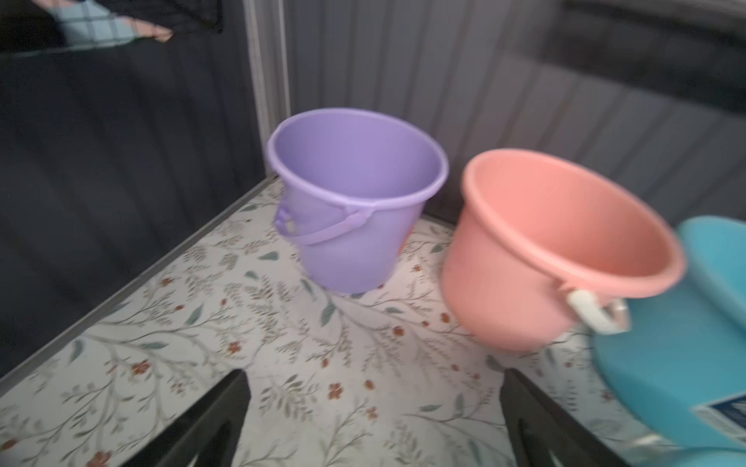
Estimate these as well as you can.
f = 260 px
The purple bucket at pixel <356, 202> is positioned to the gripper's left.
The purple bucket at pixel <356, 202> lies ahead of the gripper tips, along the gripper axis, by 15.9 centimetres.
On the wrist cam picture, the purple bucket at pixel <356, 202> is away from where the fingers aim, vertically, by 0.4 centimetres up.
